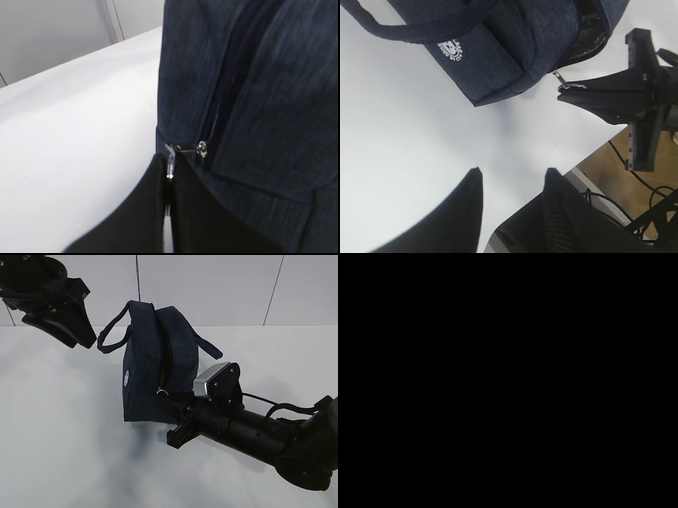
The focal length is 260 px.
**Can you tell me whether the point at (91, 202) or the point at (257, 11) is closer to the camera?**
the point at (257, 11)

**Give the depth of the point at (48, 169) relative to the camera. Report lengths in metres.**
0.314 metres

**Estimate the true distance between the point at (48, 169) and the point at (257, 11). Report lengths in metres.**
0.299 metres

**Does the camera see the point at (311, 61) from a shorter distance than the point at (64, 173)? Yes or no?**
yes

